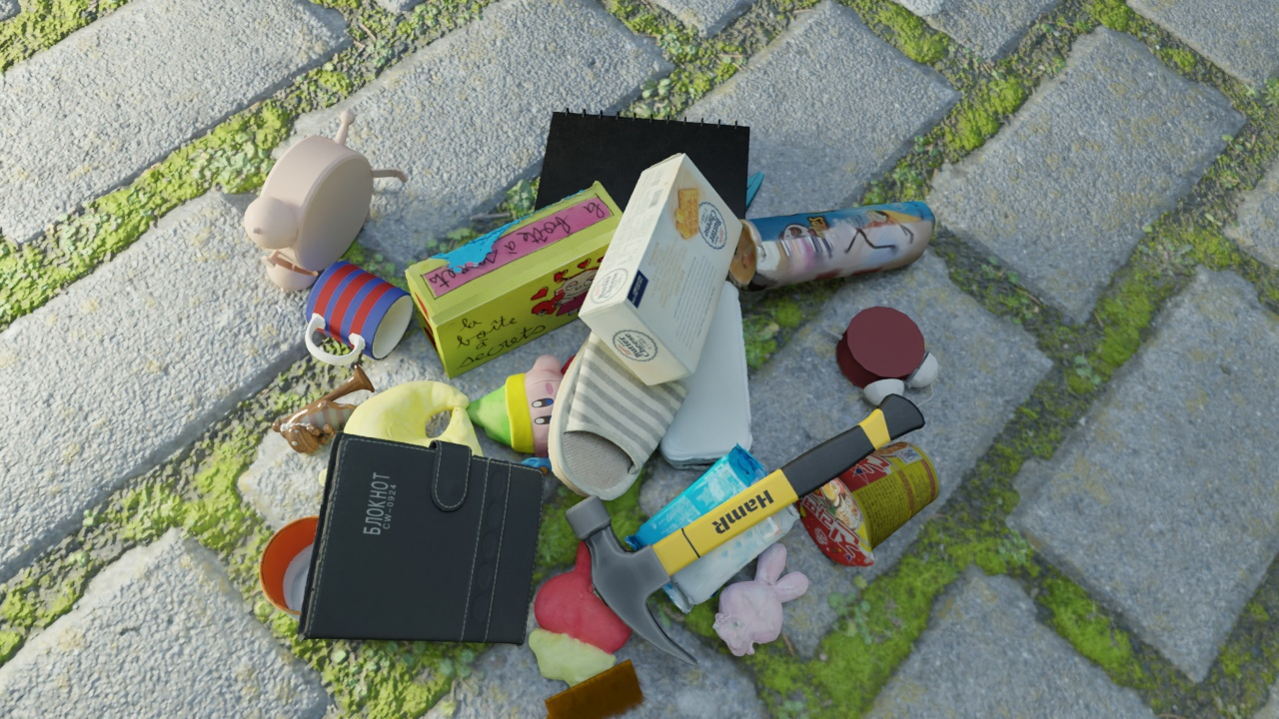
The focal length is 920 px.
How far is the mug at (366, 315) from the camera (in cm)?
90.1
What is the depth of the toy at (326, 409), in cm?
88.4
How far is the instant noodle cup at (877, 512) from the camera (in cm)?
88.2
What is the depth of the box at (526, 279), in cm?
92.2
